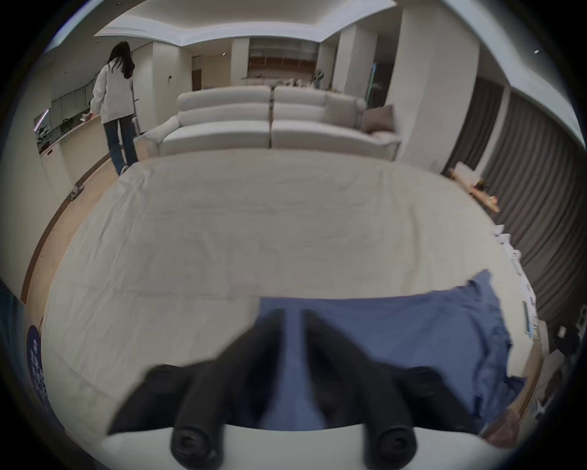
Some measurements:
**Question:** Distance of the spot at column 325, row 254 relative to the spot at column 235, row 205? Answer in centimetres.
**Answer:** 22.5 cm

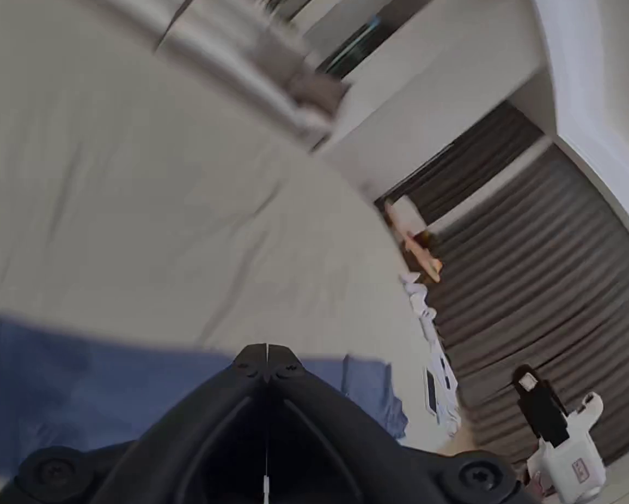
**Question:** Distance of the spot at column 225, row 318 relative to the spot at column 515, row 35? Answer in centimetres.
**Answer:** 269.4 cm

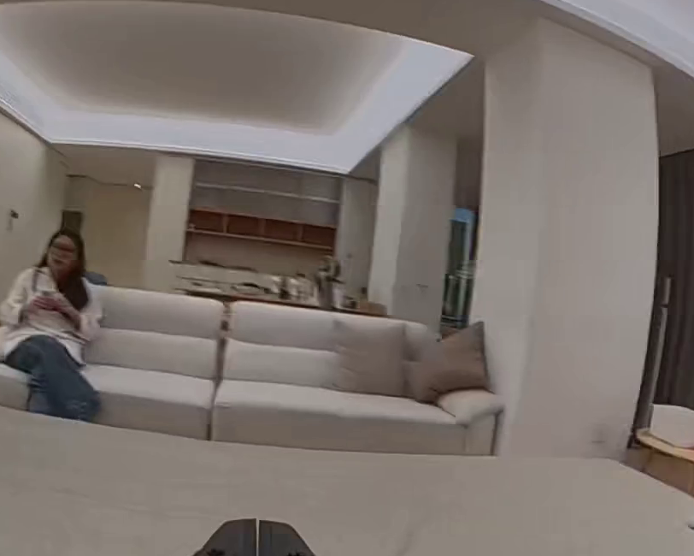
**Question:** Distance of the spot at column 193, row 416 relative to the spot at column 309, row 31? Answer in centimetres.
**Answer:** 271.6 cm

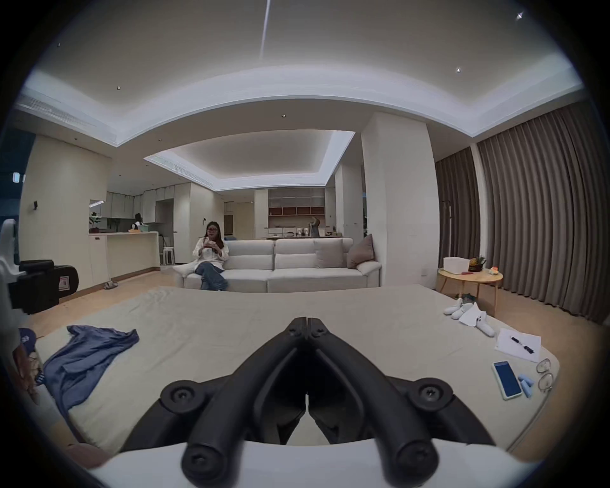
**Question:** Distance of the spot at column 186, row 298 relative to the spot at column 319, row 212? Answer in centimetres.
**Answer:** 521.9 cm

